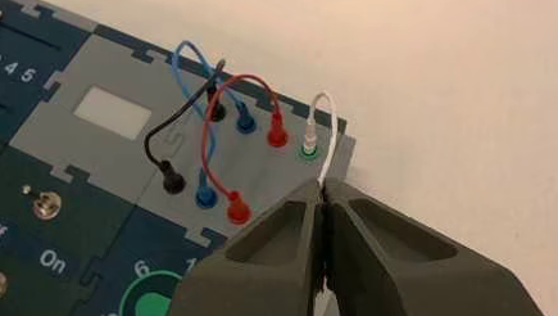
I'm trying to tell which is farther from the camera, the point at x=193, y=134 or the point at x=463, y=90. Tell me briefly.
I think the point at x=463, y=90.
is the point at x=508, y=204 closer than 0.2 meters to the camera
No
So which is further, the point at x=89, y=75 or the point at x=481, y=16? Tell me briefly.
The more distant is the point at x=481, y=16.
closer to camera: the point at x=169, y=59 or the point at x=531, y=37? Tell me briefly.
The closer one is the point at x=169, y=59.
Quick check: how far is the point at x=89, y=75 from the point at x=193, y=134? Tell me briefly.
Close to 0.090 meters.
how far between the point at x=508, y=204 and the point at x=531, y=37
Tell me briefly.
Straight line: 0.170 meters.
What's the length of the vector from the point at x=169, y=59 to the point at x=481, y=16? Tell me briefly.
0.303 meters
